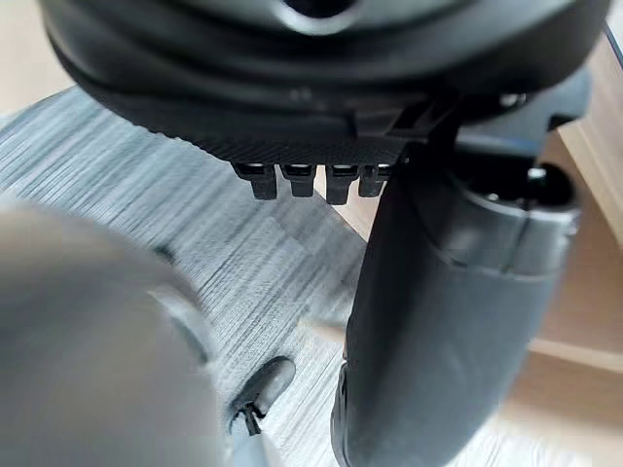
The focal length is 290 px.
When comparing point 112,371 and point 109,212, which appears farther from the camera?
point 109,212

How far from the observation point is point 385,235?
0.170 feet

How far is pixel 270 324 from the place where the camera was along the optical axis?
23.33 inches

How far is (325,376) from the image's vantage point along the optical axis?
2.095 ft

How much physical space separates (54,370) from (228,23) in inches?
4.77

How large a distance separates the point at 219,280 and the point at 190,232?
0.347ft

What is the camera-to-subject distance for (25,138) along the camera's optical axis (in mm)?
455

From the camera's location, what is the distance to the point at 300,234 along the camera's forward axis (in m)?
0.631

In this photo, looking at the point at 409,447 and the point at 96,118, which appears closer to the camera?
the point at 409,447

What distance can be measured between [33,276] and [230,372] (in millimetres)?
491

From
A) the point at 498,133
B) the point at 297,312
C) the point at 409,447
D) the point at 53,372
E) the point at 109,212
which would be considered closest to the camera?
the point at 498,133

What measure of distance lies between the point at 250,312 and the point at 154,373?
459mm

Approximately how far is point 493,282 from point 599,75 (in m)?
0.313

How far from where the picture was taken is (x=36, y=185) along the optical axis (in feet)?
1.501

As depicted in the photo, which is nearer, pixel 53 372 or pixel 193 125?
pixel 193 125

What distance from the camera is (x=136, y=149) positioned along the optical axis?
51.5 cm

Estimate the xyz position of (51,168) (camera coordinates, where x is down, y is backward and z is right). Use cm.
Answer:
(-12.8, -46.6, -44.4)

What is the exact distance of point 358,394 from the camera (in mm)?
65

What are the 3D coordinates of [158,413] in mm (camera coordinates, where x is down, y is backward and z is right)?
(68, -119, -68)

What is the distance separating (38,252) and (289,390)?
55.4 cm

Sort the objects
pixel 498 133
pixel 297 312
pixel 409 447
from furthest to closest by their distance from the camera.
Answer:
pixel 297 312
pixel 409 447
pixel 498 133

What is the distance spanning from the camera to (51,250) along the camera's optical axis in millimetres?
145

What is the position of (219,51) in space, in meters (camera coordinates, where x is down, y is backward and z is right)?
(-0.027, -0.040, -0.015)
